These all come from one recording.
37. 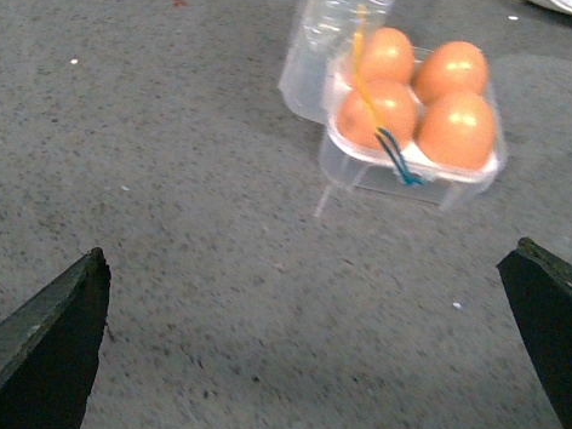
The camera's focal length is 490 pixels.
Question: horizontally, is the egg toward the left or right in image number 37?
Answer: right

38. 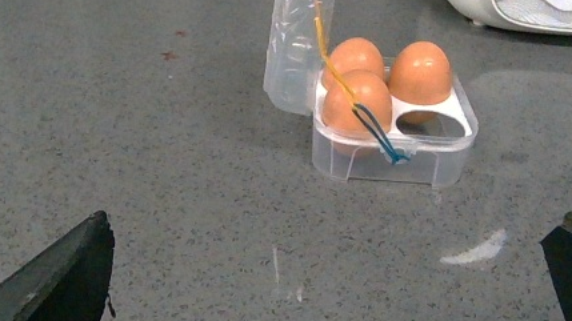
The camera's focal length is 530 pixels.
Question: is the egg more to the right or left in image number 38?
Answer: right

